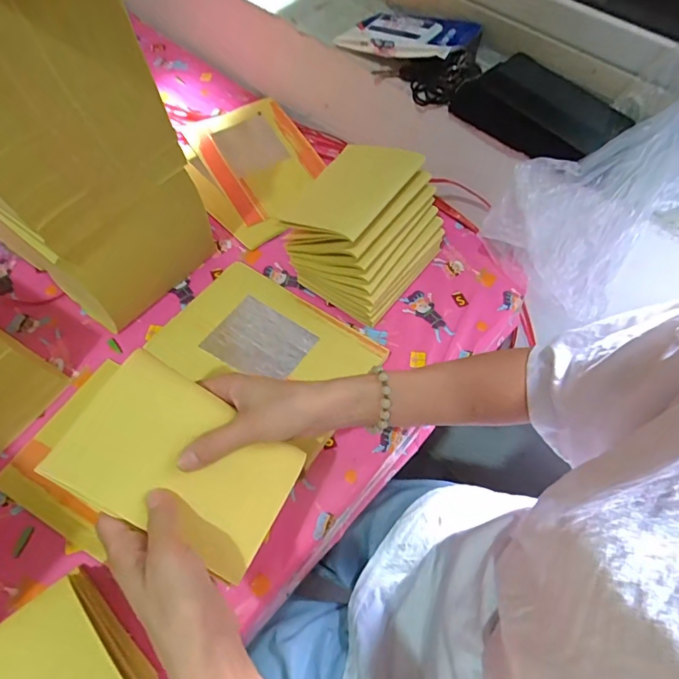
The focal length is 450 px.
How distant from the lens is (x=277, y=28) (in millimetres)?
683

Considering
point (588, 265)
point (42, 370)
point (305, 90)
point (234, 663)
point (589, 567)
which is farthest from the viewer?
point (305, 90)

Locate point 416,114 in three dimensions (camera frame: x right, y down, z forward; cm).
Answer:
(10.3, -30.2, 60.3)

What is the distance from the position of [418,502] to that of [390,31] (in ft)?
2.067

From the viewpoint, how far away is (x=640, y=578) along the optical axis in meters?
0.212

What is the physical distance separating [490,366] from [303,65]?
565 mm

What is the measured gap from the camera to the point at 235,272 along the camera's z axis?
22.17 inches

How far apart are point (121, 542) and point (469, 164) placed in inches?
22.74

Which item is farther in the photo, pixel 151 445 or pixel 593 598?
pixel 151 445

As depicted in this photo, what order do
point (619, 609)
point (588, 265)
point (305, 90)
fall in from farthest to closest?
point (305, 90)
point (588, 265)
point (619, 609)

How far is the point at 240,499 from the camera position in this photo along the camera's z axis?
1.118ft

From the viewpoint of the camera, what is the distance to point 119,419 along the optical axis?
33.2 centimetres

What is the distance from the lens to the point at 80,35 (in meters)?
0.333

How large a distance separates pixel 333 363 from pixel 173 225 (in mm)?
244

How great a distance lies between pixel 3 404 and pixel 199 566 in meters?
0.299

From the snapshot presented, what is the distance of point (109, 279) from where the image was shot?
48.2 cm

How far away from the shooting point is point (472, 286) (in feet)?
1.894

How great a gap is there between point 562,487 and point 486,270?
32.8 cm

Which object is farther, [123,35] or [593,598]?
[123,35]

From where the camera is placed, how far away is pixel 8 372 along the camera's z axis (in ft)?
1.432

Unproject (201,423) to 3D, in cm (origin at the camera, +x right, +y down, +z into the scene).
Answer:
(-10.8, 6.6, 35.0)

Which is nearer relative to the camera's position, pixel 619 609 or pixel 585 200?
pixel 619 609

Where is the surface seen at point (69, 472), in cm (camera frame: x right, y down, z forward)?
(-18.8, 9.3, 31.3)
